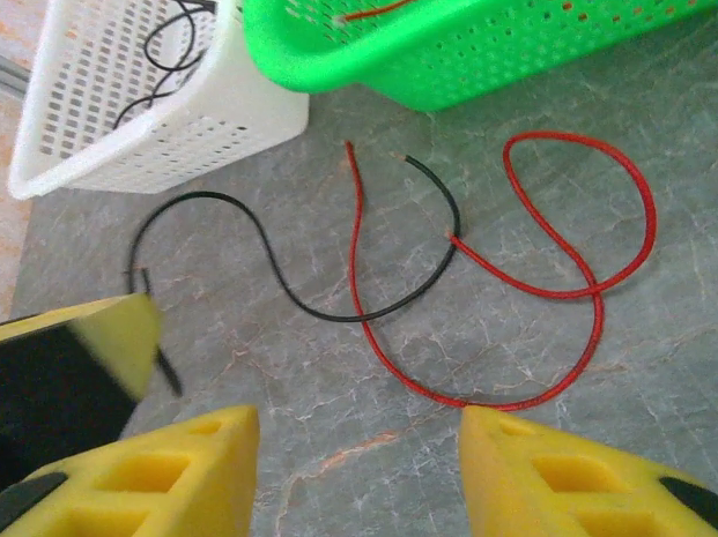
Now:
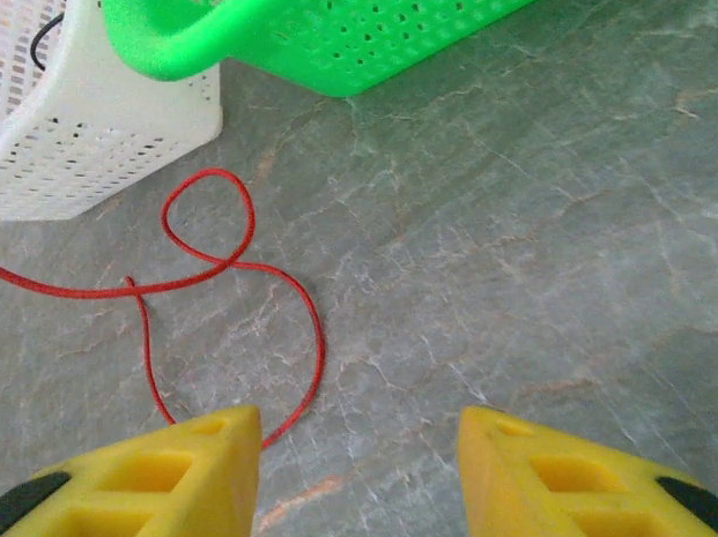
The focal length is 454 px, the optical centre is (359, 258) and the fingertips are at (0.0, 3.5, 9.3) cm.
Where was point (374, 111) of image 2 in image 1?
[451, 126]
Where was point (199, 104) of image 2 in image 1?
[292, 105]
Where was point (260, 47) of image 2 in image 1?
[376, 72]
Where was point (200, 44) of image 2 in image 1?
[337, 69]
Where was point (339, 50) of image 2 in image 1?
[436, 76]
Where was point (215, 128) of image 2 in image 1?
[301, 126]
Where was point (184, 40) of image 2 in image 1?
[322, 64]
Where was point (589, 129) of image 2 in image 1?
[642, 161]
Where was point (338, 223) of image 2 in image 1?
[412, 219]
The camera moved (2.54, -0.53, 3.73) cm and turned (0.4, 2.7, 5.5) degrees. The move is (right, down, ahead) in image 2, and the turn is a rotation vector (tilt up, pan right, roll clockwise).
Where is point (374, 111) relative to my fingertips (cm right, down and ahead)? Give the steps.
Same point in image 1: (451, 126)
Lens distortion: small
Corrected for the turn = (451, 126) rotated by (-0.4, -2.7, -5.5) degrees = (416, 123)
Disparity in x = 416 − 374 = 42 px
Pixels from centre = 416 − 359 = 57 px
Depth = (focal length × move right − pixels from centre × move ahead) ÷ disparity = (454 × 2.54 − 57 × 3.73) ÷ 42 = (1153.16 − 212.61) ÷ 42 = 940.55 ÷ 42 = 22.4 cm
Right of the camera = (x − centre x) × depth ÷ focal length = (374 − 359) × 22.4 ÷ 454 = 0.7 cm
Down from the camera = (y − centre y) × depth ÷ focal length = (111 − 258) × 22.4 ÷ 454 = -7.3 cm
From the fingertips = (right, down, depth) − fingertips = (0.7, -7.3, 22.4) − (0.0, 3.5, 9.3) = (0.7, -10.8, 13.1) cm
Would the fingertips close on that exact spot? no
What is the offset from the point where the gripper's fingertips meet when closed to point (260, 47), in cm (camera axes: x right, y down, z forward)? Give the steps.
Same point in image 1: (376, 72)
Lens distortion: small
Corrected for the turn = (376, 72) rotated by (-0.4, -2.7, -5.5) degrees = (337, 76)
Disparity in x = 337 − 260 = 77 px
Pixels from centre = 337 − 359 = -22 px
Depth = (focal length × move right − pixels from centre × move ahead) ÷ disparity = (454 × 2.54 − (-22) × 3.73) ÷ 77 = (1153.16 − (-82.06)) ÷ 77 = 1235.22 ÷ 77 = 16.0 cm
Right of the camera = (x − centre x) × depth ÷ focal length = (260 − 359) × 16.0 ÷ 454 = -3.5 cm
Down from the camera = (y − centre y) × depth ÷ focal length = (47 − 258) × 16.0 ÷ 454 = -7.4 cm
From the fingertips = (right, down, depth) − fingertips = (-3.5, -7.4, 16.0) − (0.0, 3.5, 9.3) = (-3.5, -10.9, 6.7) cm
Would the fingertips close on that exact spot? no
